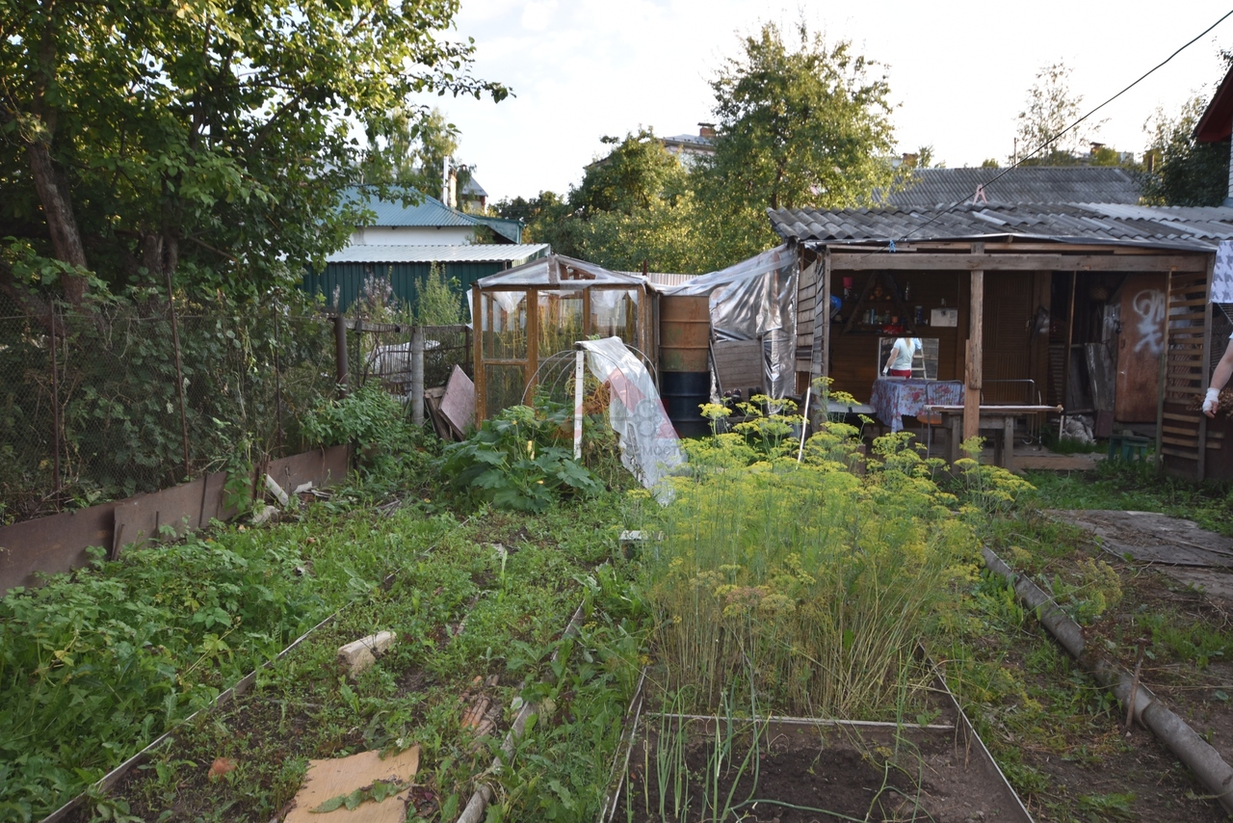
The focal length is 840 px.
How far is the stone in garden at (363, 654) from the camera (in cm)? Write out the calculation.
Opposite edges: (346, 663), (393, 632)
Real size ≈ 27.4 cm
Apparent size = √((393 − 346)² + (663 − 632)²) = 56 px
Distance = focal length × real size ÷ apparent size = 840 × 27.4 ÷ 56 = 411.0 cm
